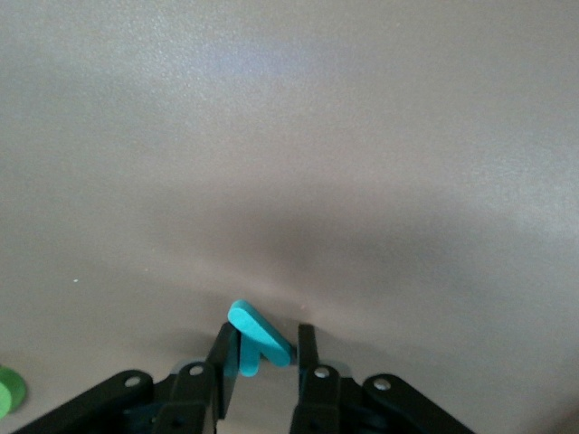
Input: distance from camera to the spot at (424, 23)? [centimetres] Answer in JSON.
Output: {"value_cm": 13.2}
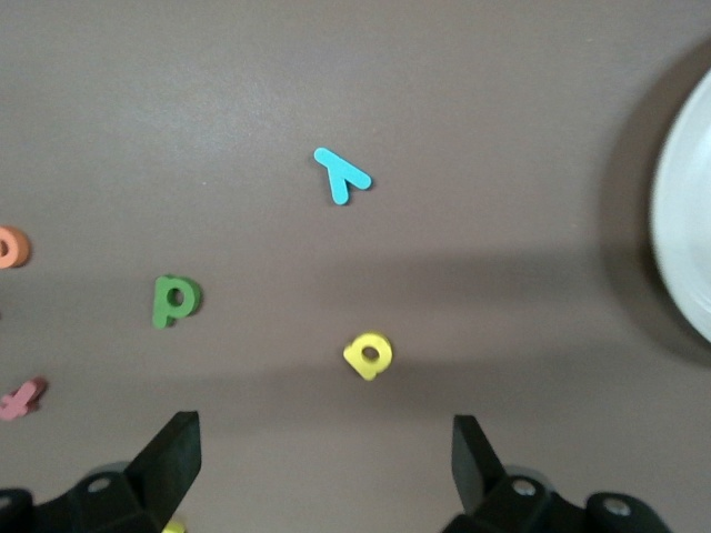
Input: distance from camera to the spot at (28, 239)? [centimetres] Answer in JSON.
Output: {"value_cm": 25.6}
